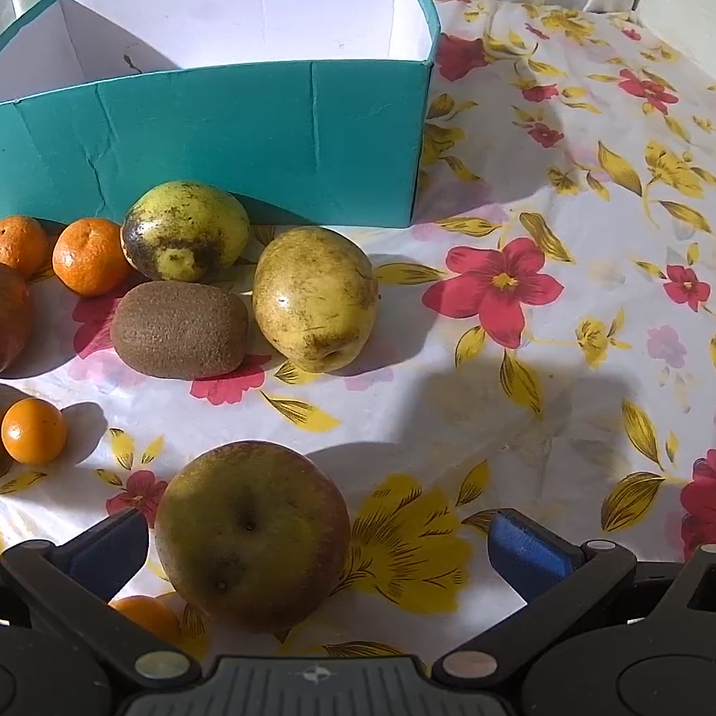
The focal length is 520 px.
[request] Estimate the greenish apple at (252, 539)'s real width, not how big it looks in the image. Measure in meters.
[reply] The greenish apple at (252, 539): about 0.067 m.
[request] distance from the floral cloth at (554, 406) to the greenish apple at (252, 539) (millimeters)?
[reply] The distance is about 161 mm.
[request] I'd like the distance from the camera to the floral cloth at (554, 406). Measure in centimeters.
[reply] That's 23.7 cm.
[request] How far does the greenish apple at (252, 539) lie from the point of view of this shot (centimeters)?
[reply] Roughly 16.3 cm from the viewpoint.
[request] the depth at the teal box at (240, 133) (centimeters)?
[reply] That's 23.1 cm.
